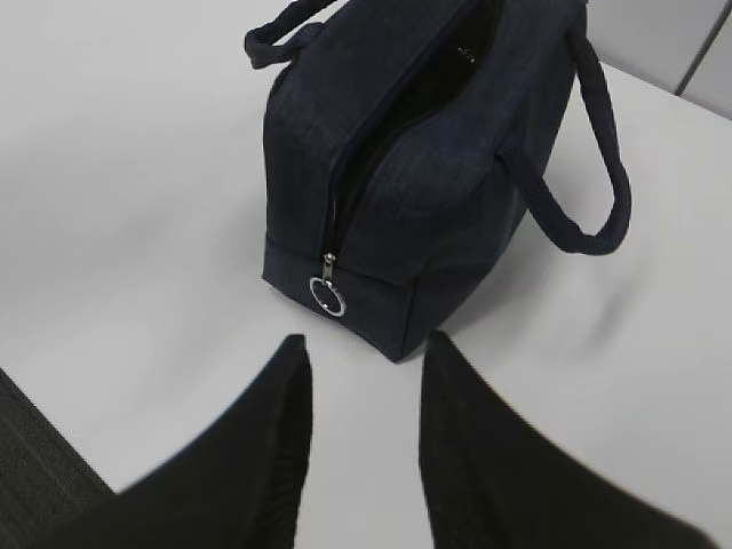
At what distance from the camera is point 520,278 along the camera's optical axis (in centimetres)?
44.4

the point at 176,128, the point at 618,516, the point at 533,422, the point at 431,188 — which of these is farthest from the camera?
the point at 176,128

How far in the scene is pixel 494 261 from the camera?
367mm

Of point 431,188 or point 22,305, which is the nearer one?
point 431,188

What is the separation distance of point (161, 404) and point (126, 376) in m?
0.034

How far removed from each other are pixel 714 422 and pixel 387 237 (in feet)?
0.890

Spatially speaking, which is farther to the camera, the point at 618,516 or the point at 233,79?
the point at 233,79

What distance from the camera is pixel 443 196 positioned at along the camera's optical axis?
0.274 m

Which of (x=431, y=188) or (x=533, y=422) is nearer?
(x=431, y=188)

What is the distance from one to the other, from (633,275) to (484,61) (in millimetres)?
244

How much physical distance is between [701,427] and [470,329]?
0.164 m

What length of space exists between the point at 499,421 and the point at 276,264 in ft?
0.980

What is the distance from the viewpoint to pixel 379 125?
0.278m

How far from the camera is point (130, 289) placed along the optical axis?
0.430 meters

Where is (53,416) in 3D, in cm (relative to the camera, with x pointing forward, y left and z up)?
(37.6, 21.0, -10.9)

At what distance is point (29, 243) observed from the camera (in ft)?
1.480

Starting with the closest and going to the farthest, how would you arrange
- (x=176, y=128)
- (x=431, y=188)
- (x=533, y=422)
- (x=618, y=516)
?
(x=618, y=516) → (x=431, y=188) → (x=533, y=422) → (x=176, y=128)

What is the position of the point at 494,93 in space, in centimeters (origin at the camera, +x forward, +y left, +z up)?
(28.6, -6.4, 8.1)

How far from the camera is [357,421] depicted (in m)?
0.378

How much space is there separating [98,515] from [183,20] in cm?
64.3

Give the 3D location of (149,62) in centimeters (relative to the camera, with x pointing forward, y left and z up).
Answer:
(57.4, 22.3, 19.4)

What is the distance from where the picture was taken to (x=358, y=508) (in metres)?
0.349

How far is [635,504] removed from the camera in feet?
0.210
